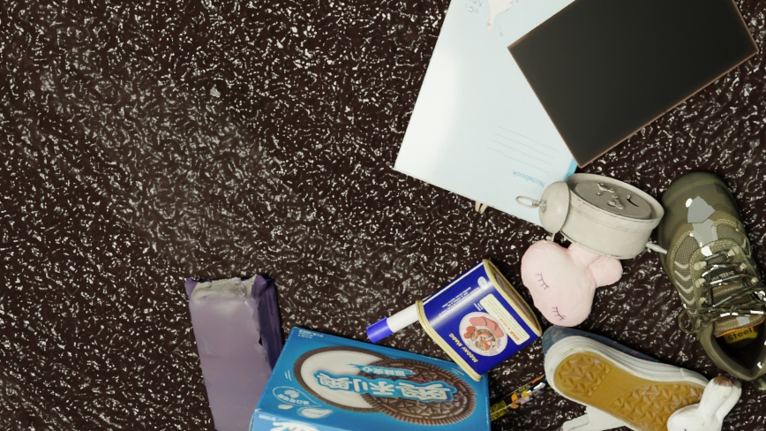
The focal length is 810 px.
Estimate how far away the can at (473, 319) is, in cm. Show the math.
Endpoints: (440, 346), (518, 292)
True size: about 10.5 cm
Size in the image = sqrt((518 - 440)^2 + (346 - 292)^2) = 95 px
Depth = focal length * true size / size in the image = 810 * 10.5 / 95 = 89.5 cm
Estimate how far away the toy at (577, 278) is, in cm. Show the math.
Endpoints: (520, 272), (622, 272)
True size: about 11.2 cm
Size in the image = 622 - 520 = 102 px
Depth = focal length * true size / size in the image = 810 * 11.2 / 102 = 88.9 cm
